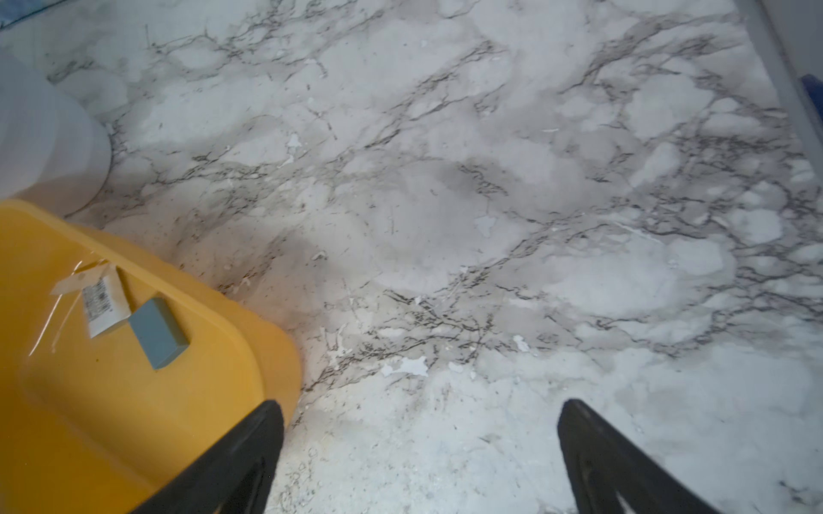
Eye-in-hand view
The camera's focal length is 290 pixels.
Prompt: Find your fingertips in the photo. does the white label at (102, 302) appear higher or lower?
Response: Higher

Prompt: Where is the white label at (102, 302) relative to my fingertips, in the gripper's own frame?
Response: 242 millimetres left / 42 millimetres down / 119 millimetres forward

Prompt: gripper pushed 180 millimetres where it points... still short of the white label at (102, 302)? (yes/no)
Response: No

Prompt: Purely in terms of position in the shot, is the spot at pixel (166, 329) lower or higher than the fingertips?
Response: Higher

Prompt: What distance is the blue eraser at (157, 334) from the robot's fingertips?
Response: 224 millimetres

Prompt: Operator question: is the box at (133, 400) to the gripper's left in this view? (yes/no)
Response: Yes

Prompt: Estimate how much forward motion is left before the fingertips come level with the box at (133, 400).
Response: 85 millimetres

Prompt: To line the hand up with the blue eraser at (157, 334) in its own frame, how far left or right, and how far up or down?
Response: 191 millimetres left / 56 millimetres down

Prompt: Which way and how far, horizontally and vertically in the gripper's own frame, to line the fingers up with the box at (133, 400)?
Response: 214 millimetres left / 101 millimetres down

